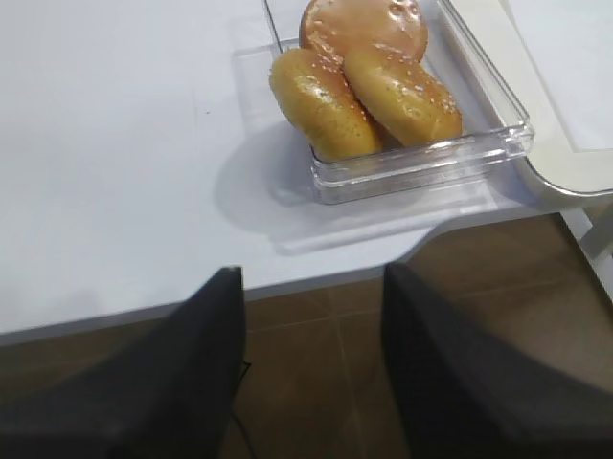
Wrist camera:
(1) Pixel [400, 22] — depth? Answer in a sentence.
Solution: The estimated depth of pixel [400, 22] from the camera is 34.7 cm.
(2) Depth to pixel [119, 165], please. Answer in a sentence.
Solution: The picture puts pixel [119, 165] at a depth of 34.7 cm.
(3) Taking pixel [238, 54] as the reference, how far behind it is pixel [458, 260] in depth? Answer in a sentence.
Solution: The depth of pixel [458, 260] exceeds that of pixel [238, 54] by 73.5 cm.
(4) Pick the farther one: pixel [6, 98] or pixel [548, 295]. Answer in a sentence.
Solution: Comparing pixel [6, 98] with pixel [548, 295], the object at greater depth is pixel [548, 295].
